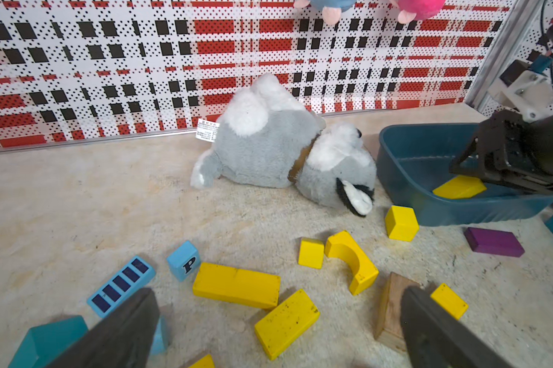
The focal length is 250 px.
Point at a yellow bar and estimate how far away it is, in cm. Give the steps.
Pixel: (236, 285)
Opposite edges: (196, 278), (279, 294)
Apparent span = √((279 − 196)² + (294 − 278)²) = 85 px
True span ≈ 9.1 cm
Distance = focal length × true span / apparent span = 250 × 9.1 / 85 = 26.8 cm
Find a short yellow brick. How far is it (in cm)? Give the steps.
Pixel: (287, 323)
Opposite edges: (261, 344), (312, 302)
Apparent span = √((312 − 261)² + (344 − 302)²) = 66 px
True span ≈ 6.1 cm
Distance = focal length × true span / apparent span = 250 × 6.1 / 66 = 23.1 cm
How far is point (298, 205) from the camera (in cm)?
37.7
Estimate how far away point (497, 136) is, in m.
0.279
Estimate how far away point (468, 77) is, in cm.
67.3
